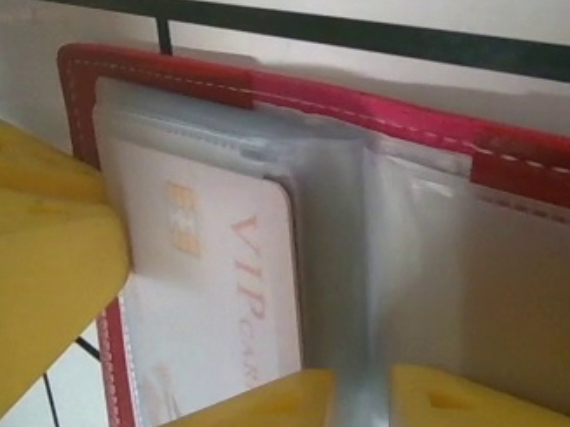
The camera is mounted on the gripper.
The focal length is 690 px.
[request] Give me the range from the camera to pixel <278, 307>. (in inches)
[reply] 3.8 in.
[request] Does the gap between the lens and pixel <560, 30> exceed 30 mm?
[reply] Yes.
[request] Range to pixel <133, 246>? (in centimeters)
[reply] 12.7 cm.
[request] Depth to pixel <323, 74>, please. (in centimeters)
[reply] 9.6 cm.
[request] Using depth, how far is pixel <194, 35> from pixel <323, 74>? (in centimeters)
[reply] 3.0 cm.
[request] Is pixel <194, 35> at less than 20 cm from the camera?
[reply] Yes.
